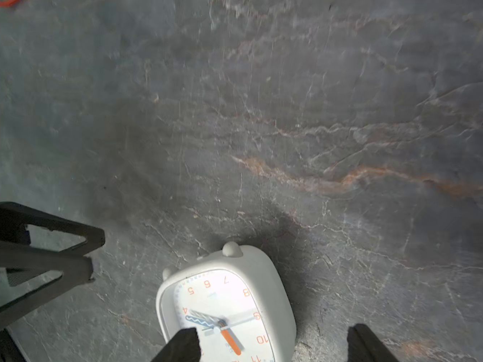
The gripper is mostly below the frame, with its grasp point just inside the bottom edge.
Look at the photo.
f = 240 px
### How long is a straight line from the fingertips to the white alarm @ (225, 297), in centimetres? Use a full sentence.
Measured from the fingertips, the white alarm is 8.5 cm away.

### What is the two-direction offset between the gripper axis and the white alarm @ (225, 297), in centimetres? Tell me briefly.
Shift 3.4 cm left and 4.2 cm down.

